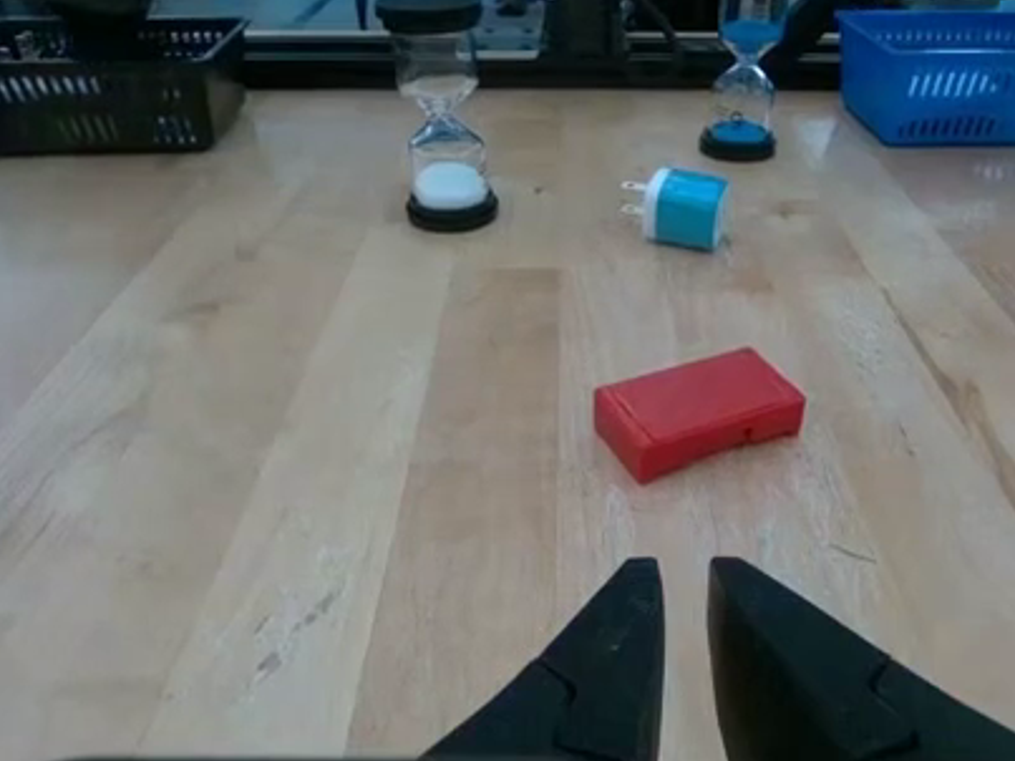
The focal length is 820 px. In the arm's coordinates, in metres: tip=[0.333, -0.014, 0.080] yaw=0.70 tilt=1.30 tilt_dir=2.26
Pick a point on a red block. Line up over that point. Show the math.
Red block: at (716, 404)
Going straight down, the gripper lands: below the picture
Gap right in the picture ≈ 0.027 m
Gap up in the picture ≈ 0.142 m
Picture right, in the arm's axes = (cos(yaw), sin(yaw)) = (cos(0.70), sin(0.70)) = (0.765, 0.644)
Picture up, in the arm's axes = (-sin(yaw), cos(yaw)) = (-0.644, 0.765)
Move = gap right * picture right + gap up * picture up = 0.027 * (0.765, 0.644) + 0.142 * (-0.644, 0.765) = (-0.071, 0.126) m
Target = tip + move = (0.333, -0.014) + (-0.071, 0.126) = (0.262, 0.112) m
Length of the move = sqrt((-0.071)^2 + 0.126^2) = 0.145 m
Lined up before the move (within 0.02 m)? 0.145 >= 0.02, so no
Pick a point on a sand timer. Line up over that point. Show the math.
Sand timer: at (454, 215)
Going straight down, the gripper lands: below the picture
Gap right in the picture ≈ -0.081 m
Gap up in the picture ≈ 0.306 m
Picture right, in the arm's axes = (cos(yaw), sin(yaw)) = (cos(0.70), sin(0.70)) = (0.765, 0.644)
Picture up, in the arm's axes = (-sin(yaw), cos(yaw)) = (-0.644, 0.765)
Move = gap right * picture right + gap up * picture up = -0.081 * (0.765, 0.644) + 0.306 * (-0.644, 0.765) = (-0.259, 0.182) m
Target = tip + move = (0.333, -0.014) + (-0.259, 0.182) = (0.074, 0.168) m
Length of the move = sqrt((-0.259)^2 + 0.182^2) = 0.317 m
Lined up before the move (within 0.02 m)? 0.317 >= 0.02, so no
